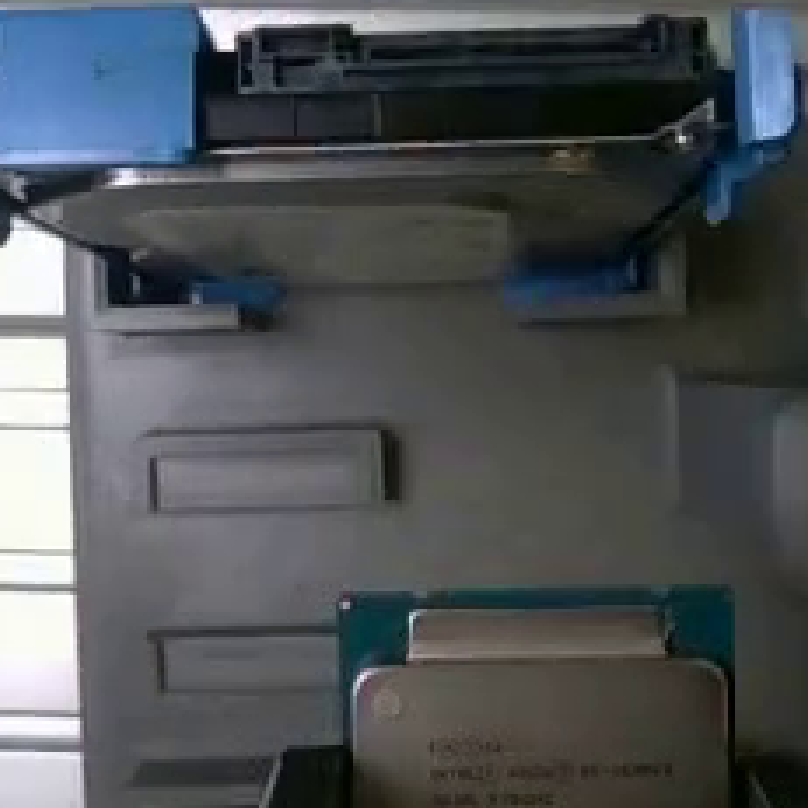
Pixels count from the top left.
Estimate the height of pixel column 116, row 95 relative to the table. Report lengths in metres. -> ~0.161 metres
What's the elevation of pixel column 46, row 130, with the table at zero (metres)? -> ~0.161 metres
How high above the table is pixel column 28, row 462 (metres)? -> ~0.000 metres
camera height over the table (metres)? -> ~0.333 metres
